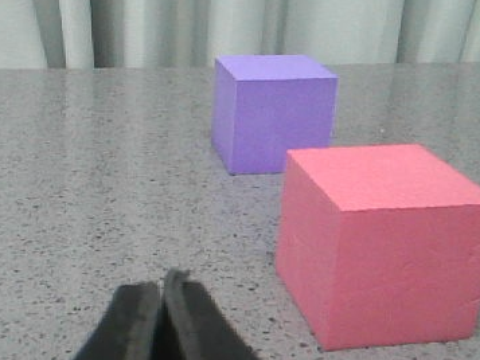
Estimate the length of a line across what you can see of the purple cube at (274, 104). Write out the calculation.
Actual span ≈ 7.7 cm
Opposite edges: (274, 55), (274, 172)
Span in the image = 172 - 55 = 117 px
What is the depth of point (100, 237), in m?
0.326
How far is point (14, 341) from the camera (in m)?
0.250
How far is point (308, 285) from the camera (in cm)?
26.0
